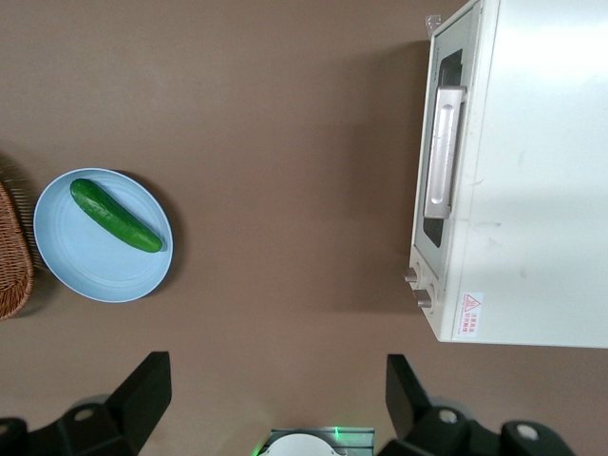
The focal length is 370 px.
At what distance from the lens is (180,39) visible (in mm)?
521

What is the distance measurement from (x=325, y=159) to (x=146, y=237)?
305mm

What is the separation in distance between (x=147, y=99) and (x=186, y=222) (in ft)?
0.643

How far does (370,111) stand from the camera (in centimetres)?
54.2

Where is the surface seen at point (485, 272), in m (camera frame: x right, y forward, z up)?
(0.188, 0.386, -0.046)

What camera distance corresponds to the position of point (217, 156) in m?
0.565

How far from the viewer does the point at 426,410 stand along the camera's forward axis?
102 millimetres

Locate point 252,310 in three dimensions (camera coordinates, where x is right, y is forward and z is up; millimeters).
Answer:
(-98, 638, -142)

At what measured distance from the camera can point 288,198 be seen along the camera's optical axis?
1.907ft

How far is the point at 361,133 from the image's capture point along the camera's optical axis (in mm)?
551

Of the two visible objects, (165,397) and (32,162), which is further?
(32,162)

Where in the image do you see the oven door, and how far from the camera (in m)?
(440, 237), 0.420 m

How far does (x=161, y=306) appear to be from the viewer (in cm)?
64.0

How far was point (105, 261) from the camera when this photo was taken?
612 mm

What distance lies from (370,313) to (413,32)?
1.449 feet

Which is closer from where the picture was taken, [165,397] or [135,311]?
[165,397]

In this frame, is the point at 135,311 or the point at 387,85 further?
the point at 135,311

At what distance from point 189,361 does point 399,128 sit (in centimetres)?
54.5

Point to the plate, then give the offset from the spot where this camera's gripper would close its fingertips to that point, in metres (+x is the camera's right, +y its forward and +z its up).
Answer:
[86,256], offset (-0.362, 0.455, 0.007)
